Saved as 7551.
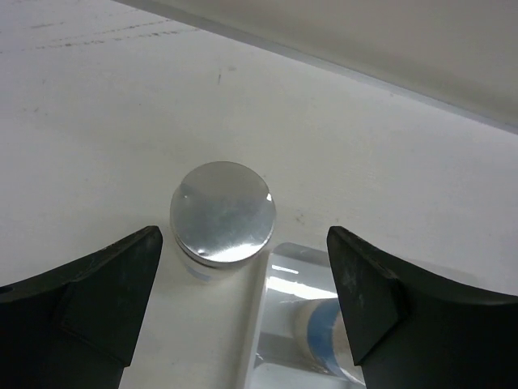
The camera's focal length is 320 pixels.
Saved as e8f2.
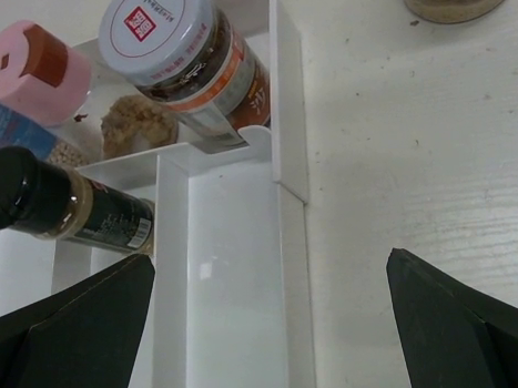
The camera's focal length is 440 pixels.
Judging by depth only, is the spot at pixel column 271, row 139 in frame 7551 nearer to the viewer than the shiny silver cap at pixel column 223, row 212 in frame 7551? No
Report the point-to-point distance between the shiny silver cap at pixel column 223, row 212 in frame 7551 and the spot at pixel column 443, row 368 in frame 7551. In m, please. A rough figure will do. As the crow flies, the shiny silver cap at pixel column 223, row 212 in frame 7551 to the spot at pixel column 443, row 368 in frame 7551 is 0.12 m.
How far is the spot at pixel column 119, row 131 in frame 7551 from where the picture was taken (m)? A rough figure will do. The z-distance from the camera to the spot at pixel column 119, row 131 in frame 7551 is 0.33 m.
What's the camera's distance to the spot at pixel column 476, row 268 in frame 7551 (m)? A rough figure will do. From the lens, the spot at pixel column 476, row 268 in frame 7551 is about 0.35 m away.
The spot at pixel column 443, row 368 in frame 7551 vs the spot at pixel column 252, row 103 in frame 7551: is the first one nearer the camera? Yes
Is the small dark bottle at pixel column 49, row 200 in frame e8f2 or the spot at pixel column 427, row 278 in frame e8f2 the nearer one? Looking at the small dark bottle at pixel column 49, row 200 in frame e8f2 and the spot at pixel column 427, row 278 in frame e8f2, the camera sits closer to the spot at pixel column 427, row 278 in frame e8f2.
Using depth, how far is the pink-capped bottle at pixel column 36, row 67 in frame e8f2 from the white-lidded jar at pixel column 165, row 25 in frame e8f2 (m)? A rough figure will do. Measured point to point, the pink-capped bottle at pixel column 36, row 67 in frame e8f2 and the white-lidded jar at pixel column 165, row 25 in frame e8f2 are 0.07 m apart.
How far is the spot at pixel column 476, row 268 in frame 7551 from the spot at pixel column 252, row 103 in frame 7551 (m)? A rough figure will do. Taking depth into account, the spot at pixel column 476, row 268 in frame 7551 and the spot at pixel column 252, row 103 in frame 7551 are 0.32 m apart.
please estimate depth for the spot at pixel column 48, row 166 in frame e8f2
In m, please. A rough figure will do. The camera is separated from the spot at pixel column 48, row 166 in frame e8f2 by 0.21 m.
